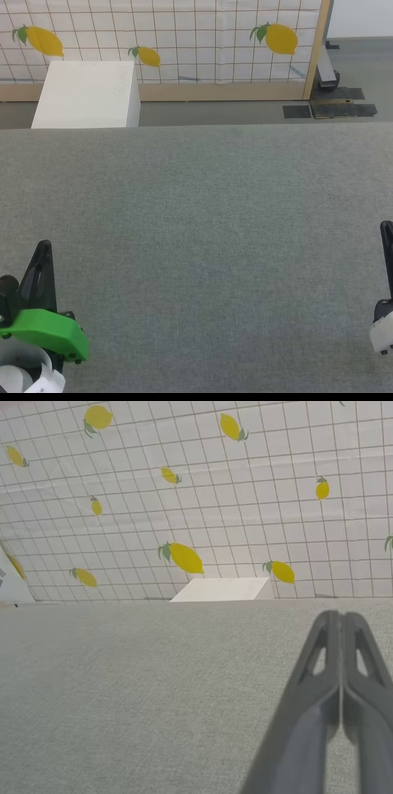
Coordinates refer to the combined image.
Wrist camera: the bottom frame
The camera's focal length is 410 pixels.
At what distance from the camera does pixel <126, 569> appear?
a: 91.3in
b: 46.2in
b
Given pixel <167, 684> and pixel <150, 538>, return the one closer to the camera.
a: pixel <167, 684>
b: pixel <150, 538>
a
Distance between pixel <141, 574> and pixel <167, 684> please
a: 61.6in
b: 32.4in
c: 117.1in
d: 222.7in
b
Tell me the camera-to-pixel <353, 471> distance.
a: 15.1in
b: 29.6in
b
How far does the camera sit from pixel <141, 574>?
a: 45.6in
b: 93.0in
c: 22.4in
a
